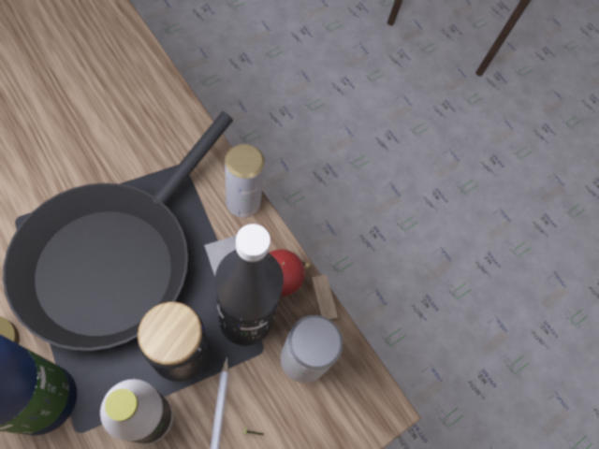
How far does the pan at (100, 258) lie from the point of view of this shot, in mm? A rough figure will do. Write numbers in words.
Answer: seven hundred sixty-six millimetres
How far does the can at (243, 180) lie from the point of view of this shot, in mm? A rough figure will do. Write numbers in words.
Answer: seven hundred seven millimetres
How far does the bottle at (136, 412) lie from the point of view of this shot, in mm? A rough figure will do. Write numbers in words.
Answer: five hundred thirty-eight millimetres
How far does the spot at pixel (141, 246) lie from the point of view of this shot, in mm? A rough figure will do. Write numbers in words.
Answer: seven hundred eighty millimetres
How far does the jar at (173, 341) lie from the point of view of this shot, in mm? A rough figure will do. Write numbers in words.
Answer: six hundred four millimetres
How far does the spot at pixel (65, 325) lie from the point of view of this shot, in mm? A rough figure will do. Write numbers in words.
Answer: seven hundred twenty-three millimetres
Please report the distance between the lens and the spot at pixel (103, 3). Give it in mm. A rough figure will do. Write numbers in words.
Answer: nine hundred sixty millimetres
